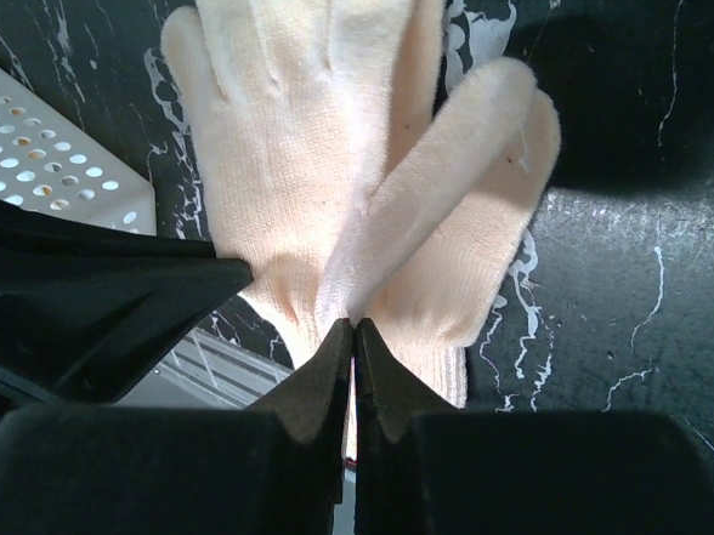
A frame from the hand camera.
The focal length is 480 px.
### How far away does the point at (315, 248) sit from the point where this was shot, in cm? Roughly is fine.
19 cm

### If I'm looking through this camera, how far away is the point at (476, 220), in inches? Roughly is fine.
7 in

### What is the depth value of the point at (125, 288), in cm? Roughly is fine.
17 cm

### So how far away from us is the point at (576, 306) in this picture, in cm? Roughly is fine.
17 cm

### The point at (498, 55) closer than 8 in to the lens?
Yes

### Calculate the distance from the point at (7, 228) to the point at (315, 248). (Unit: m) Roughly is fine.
0.10 m

